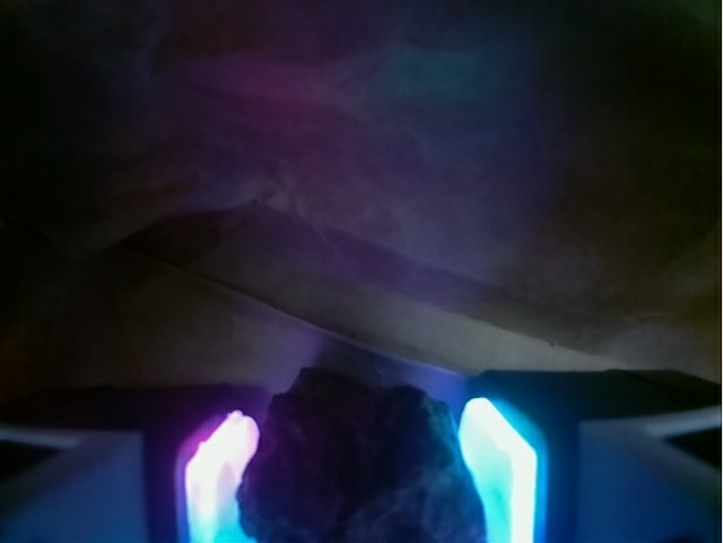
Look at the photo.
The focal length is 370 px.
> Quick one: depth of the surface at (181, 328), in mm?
70 mm
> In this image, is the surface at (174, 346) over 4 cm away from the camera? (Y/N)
Y
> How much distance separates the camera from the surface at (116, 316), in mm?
70 mm
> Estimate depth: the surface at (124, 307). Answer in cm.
7.1 cm
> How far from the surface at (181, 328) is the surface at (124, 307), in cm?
1.2 cm
